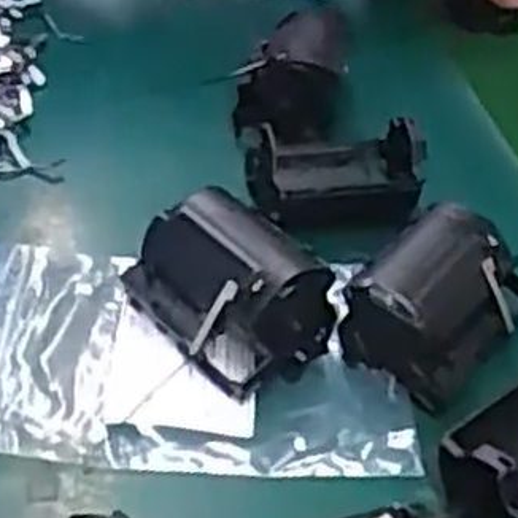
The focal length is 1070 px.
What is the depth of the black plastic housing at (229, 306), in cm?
38.5
